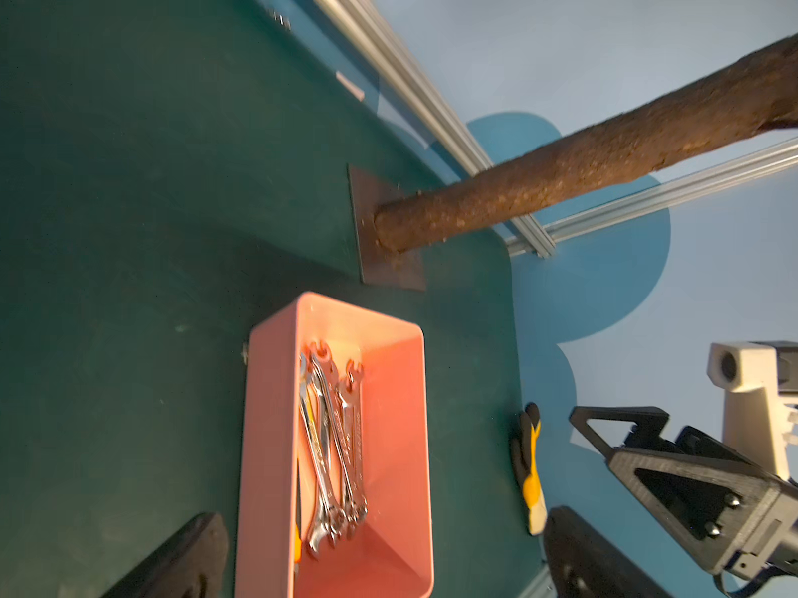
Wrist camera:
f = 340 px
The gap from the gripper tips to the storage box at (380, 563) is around 0.287 m.
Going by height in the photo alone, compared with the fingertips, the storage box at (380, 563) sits lower.
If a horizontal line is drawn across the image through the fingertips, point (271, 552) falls below it.
